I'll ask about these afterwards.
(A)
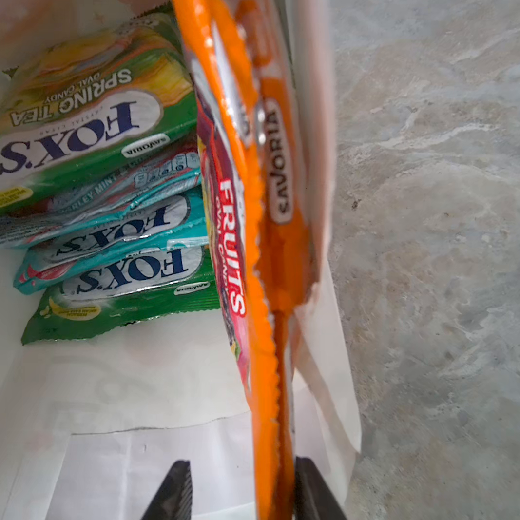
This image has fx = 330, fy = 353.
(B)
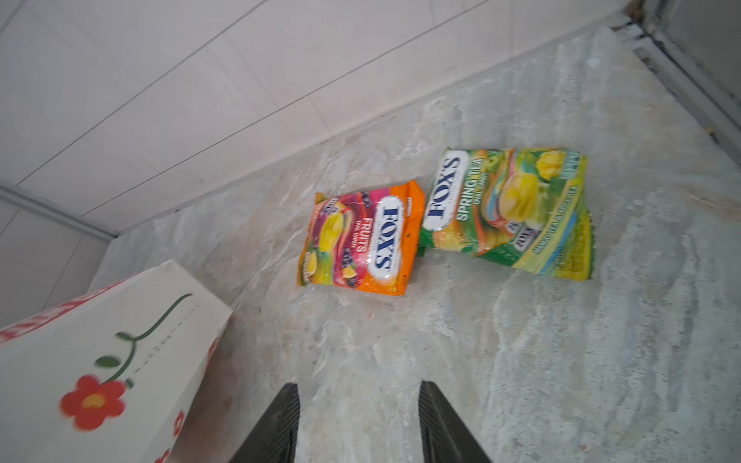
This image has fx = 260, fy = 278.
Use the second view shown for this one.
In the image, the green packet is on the right.
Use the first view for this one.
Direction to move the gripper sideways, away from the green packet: right.
